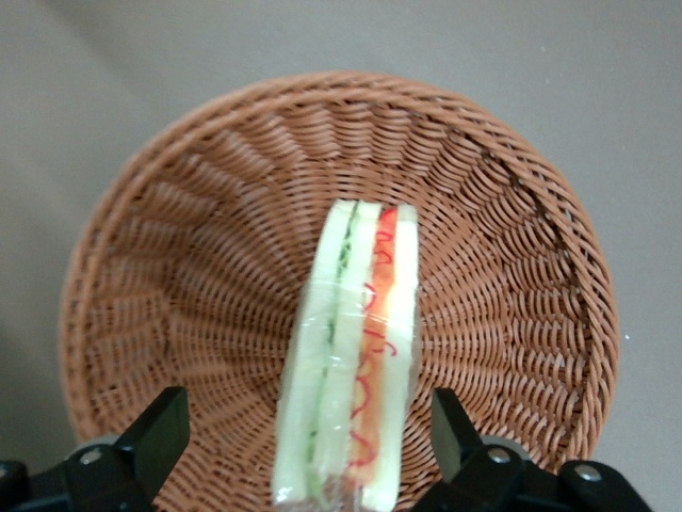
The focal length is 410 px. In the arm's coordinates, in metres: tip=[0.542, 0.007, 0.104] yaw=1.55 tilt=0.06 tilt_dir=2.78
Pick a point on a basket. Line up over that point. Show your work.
Basket: at (193, 256)
Spot straight below the gripper: (313, 394)
Offset right in the picture ≈ -0.076 m
Offset up in the picture ≈ 0.046 m
Picture right, in the arm's axes = (cos(yaw), sin(yaw)) = (cos(1.55), sin(1.55)) = (0.021, 1.000)
Picture up, in the arm's axes = (-sin(yaw), cos(yaw)) = (-1.000, 0.021)
Move = offset right · picture right + offset up · picture up = -0.076 · (0.021, 1.000) + 0.046 · (-1.000, 0.021) = (-0.048, -0.075) m
Target = tip + move = (0.542, 0.007) + (-0.048, -0.075) = (0.494, -0.068) m
Length of the move = √((-0.048)² + (-0.075)²) = 0.089 m
Already lined up (within 0.02 m)? 0.089 ≥ 0.02, so no
